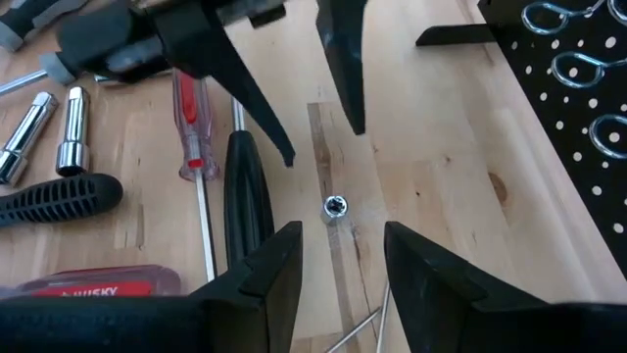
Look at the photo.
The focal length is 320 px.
Question: A person stands across from the camera looking straight at it. To that person, is the Husky red-handled screwdriver at pixel (192, 111) on the left or right side of the black-handled screwdriver at pixel (37, 15)?
Answer: left

Question: If the aim is to nudge the Husky red-handled screwdriver at pixel (192, 111) so it ends up further from the black-handled screwdriver at pixel (37, 15), should the gripper contact the Husky red-handled screwdriver at pixel (192, 111) on its right or left side from the camera's perspective?
Answer: left

Question: From the camera's perspective, should a hand pushing the black handle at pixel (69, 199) sideways toward the gripper start on its right or left side?
Answer: left

Question: Say the black handle is blown rightward. Does it drift toward the middle or the edge of the image?
Answer: the middle

